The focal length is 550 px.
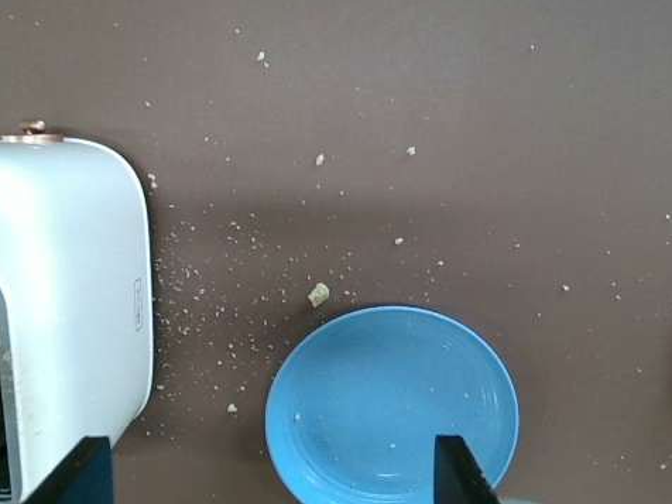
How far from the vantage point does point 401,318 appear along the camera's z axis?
0.422m

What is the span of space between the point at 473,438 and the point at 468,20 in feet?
1.060

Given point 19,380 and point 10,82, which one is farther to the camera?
point 10,82

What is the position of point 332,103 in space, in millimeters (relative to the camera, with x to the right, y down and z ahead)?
(-3, -109, 401)

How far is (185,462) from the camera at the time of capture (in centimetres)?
46.3

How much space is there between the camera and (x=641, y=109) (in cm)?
40.6

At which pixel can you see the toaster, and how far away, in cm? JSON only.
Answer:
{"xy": [67, 261], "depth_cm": 28.3}

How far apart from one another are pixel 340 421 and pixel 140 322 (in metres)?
0.180

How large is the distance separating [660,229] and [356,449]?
0.294m

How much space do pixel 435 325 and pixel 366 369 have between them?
6.6cm

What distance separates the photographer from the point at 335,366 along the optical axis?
436mm

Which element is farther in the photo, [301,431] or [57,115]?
[301,431]

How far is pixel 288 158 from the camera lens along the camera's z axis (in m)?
0.409

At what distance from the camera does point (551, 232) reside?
16.74 inches

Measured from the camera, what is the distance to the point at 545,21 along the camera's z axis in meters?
0.391

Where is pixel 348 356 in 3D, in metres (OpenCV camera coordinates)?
(0.009, 0.082, 0.433)

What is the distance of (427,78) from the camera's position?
399 mm

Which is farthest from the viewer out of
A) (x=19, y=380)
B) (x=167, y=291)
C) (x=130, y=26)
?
(x=167, y=291)
